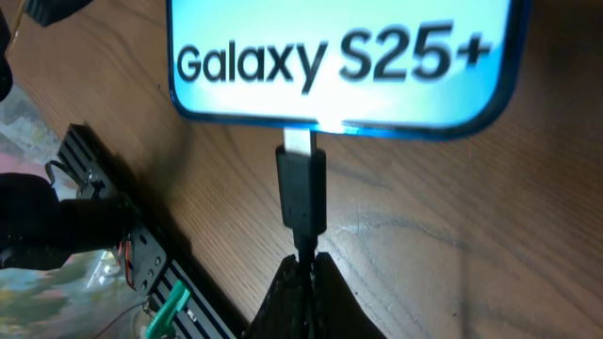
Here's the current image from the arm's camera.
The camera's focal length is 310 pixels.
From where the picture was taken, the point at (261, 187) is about 0.320 m away.
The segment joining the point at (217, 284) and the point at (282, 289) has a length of 0.299 m.
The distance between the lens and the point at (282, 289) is 0.072 m.
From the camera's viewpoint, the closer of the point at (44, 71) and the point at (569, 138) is the point at (569, 138).
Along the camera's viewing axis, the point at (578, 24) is 0.209 m out.
